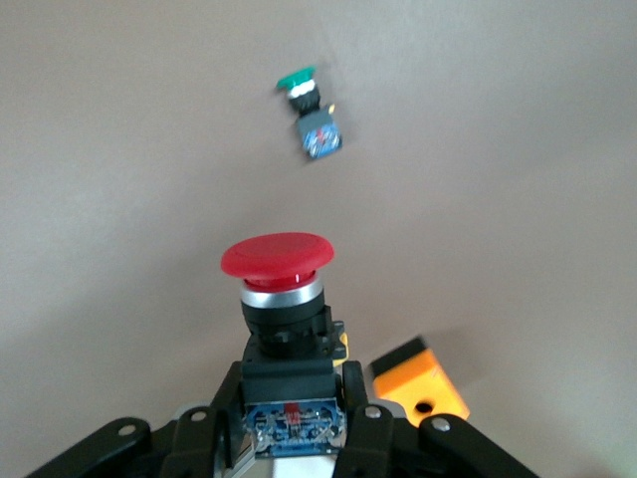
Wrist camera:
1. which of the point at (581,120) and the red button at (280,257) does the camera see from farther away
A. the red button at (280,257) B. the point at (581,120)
B
